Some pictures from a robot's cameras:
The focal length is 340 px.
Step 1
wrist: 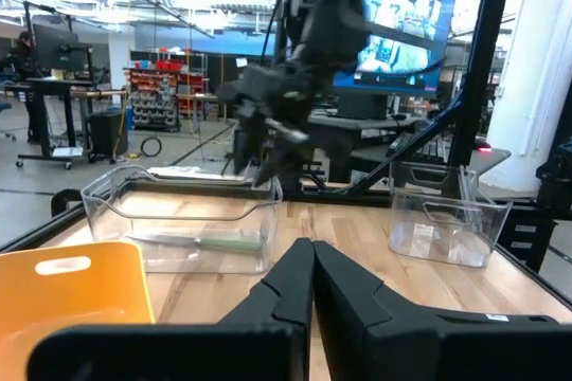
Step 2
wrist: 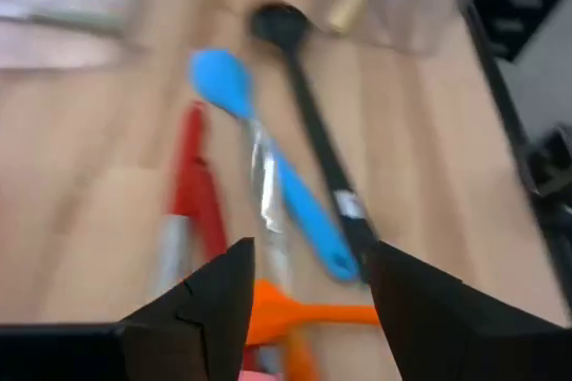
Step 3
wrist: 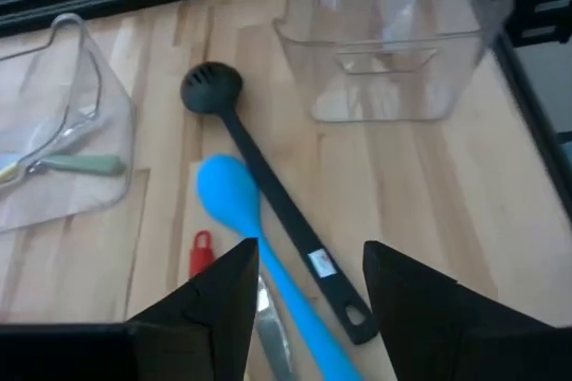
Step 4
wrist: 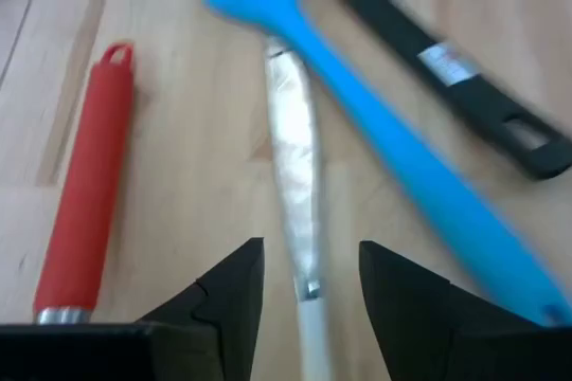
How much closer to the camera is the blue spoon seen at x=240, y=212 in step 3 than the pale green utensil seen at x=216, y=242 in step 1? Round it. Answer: 12 cm
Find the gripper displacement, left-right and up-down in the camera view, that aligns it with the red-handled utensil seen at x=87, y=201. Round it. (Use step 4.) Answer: left 9 cm, then up 1 cm
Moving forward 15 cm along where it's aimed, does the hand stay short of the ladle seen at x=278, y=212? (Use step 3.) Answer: yes
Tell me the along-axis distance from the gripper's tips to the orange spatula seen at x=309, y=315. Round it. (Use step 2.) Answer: 8 cm
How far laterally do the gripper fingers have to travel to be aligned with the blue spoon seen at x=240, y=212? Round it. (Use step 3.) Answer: left 5 cm
